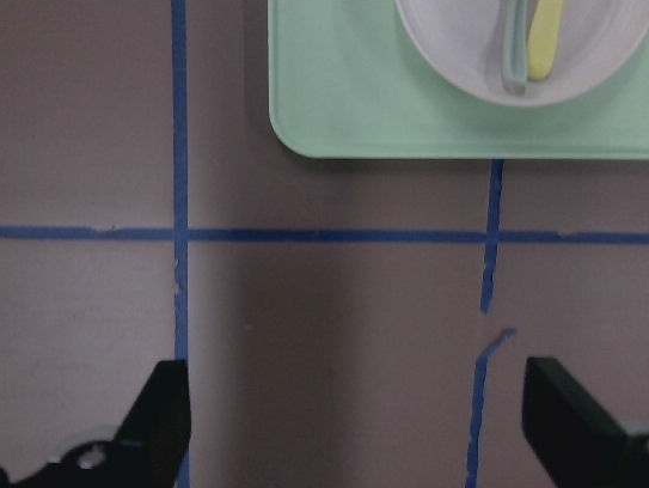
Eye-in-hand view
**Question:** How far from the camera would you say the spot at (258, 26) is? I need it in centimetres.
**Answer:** 39.2 cm.

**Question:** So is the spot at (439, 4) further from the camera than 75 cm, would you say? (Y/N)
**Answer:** N.

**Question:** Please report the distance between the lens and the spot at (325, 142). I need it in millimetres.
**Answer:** 406 mm.

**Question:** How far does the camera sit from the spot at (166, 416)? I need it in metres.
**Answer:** 0.123 m.

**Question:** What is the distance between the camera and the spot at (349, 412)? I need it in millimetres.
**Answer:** 450 mm.

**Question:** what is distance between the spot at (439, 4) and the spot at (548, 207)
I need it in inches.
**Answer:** 6.9 in.

